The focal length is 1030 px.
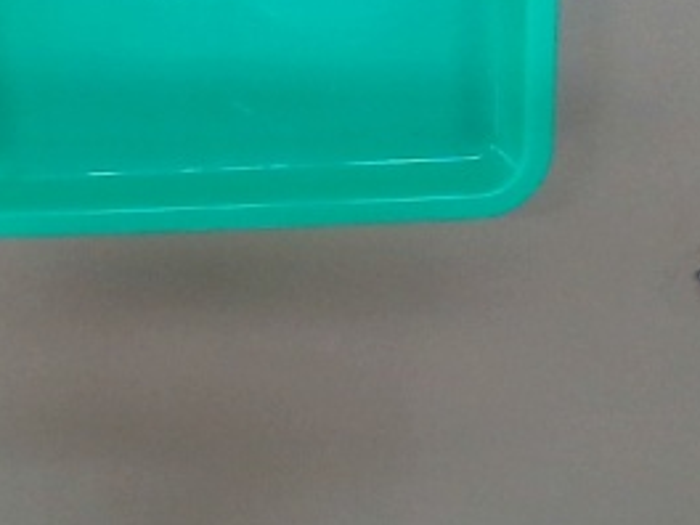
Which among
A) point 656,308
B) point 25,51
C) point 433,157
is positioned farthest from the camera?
point 656,308

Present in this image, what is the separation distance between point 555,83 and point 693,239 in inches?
5.27

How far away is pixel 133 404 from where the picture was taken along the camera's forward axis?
0.611 metres

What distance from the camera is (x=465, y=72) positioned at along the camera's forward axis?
54.9cm

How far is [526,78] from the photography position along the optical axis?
524mm

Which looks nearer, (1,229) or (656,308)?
(1,229)

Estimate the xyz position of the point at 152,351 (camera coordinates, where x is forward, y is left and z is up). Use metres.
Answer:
(0.599, 0.116, -0.052)

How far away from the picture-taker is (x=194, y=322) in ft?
1.948

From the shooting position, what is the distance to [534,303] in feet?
1.980

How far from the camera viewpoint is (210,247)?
1.895 ft

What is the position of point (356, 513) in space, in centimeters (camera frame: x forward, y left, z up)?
(64.8, -0.3, -15.3)

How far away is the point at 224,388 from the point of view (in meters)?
0.611

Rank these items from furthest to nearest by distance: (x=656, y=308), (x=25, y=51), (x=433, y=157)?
(x=656, y=308) → (x=433, y=157) → (x=25, y=51)

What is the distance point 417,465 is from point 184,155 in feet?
0.779

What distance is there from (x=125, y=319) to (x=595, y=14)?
0.309 meters

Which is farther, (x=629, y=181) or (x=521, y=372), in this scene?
(x=521, y=372)

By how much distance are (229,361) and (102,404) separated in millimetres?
81

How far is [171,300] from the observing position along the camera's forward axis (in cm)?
58.8

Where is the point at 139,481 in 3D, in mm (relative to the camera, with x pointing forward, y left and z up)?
(630, 129, -133)

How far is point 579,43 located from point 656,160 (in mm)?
80

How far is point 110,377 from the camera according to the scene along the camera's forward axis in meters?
0.603

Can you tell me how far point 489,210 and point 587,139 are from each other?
0.072 metres

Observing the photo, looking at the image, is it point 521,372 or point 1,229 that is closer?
point 1,229
